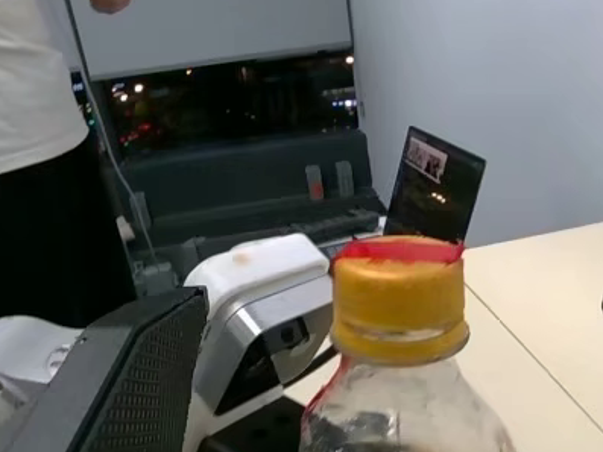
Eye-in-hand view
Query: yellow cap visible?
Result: Yes
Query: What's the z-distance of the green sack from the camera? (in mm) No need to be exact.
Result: Can't see any green sack
